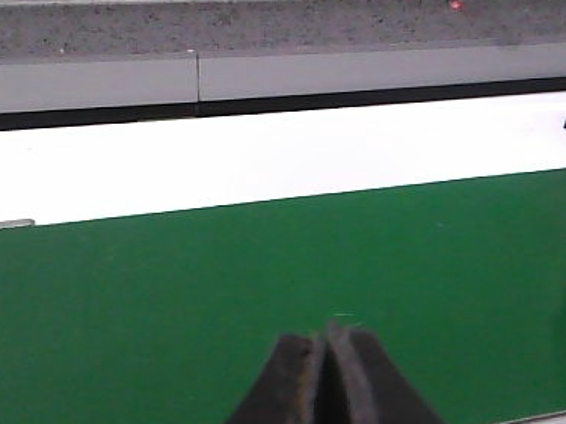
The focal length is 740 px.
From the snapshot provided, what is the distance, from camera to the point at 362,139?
0.55 m

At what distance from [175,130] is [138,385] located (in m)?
0.28

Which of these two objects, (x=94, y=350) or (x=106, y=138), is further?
(x=106, y=138)

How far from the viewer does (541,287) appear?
0.35 m

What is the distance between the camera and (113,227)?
0.37 meters

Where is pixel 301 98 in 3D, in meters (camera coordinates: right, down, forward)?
(0.014, -0.089, 0.585)

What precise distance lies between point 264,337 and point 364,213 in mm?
98

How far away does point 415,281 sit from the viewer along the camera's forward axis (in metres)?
0.35

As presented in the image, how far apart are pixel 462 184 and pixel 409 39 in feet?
0.59

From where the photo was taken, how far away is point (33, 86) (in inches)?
20.99

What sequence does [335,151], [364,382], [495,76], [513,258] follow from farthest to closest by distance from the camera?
[495,76], [335,151], [513,258], [364,382]

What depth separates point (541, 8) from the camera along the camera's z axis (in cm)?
55.3

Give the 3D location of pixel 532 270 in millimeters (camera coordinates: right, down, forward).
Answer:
(123, 29, 363)

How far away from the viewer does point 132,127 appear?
552 mm

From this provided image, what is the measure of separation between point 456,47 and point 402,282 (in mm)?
281

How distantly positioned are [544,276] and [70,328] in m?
0.22

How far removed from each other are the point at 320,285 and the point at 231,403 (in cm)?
7.5

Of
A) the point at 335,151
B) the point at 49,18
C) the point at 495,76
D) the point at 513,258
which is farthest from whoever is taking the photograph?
the point at 495,76

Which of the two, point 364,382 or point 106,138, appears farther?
point 106,138

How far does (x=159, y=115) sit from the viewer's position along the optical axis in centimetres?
56.9

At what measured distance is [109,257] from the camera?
358mm

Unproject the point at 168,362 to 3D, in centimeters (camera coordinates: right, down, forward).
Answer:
(-4.8, 6.3, 31.4)

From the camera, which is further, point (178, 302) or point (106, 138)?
point (106, 138)
